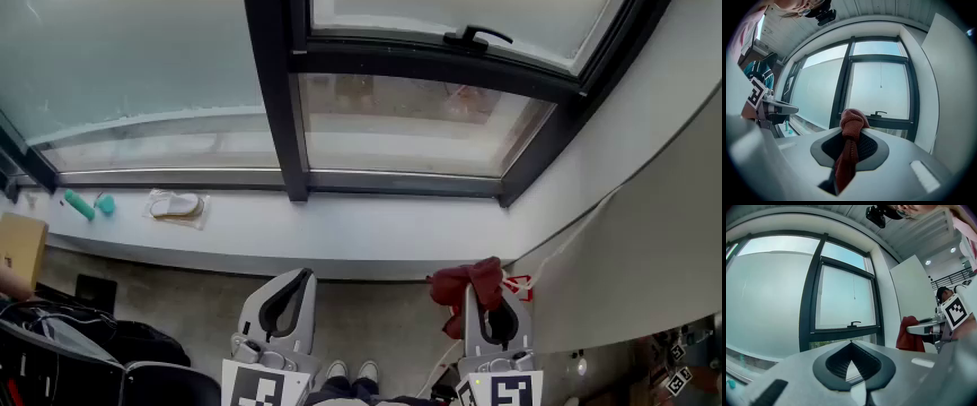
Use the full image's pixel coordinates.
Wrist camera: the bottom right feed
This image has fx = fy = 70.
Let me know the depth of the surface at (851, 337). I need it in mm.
about 652 millimetres
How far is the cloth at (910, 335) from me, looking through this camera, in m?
about 0.16 metres
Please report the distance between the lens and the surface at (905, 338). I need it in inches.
about 7 inches
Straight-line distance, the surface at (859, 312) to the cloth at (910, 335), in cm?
about 71 centimetres
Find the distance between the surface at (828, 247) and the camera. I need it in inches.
about 36 inches
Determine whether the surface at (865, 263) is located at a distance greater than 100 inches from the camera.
no
